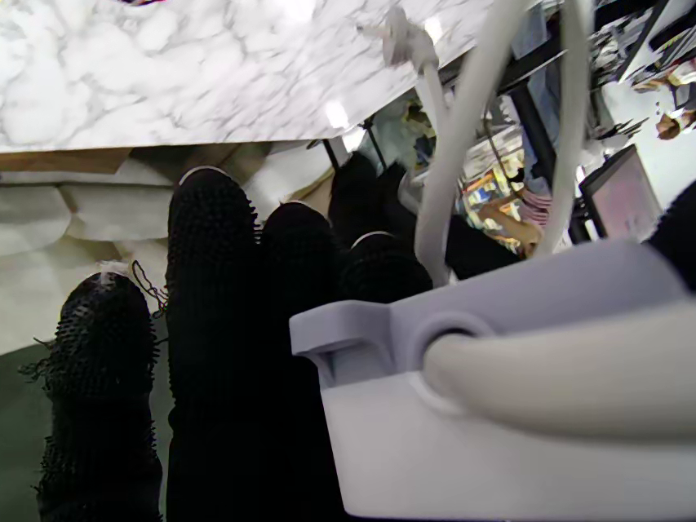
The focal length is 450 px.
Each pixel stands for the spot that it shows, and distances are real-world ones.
range the point at <659, 447> to the point at <294, 185> = 133 centimeters
shallower of the point at <659, 447> and the point at <232, 286> = the point at <659, 447>
the point at <217, 19> range from camera = 37 centimeters
Distance (the point at <257, 130>, the point at <28, 39>) = 37 centimeters
range the point at <49, 247> to the point at <232, 286> = 76 centimeters
camera-to-point at <49, 247> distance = 70 centimeters
far object the point at <294, 185> vs the point at <257, 130> = the point at <294, 185>
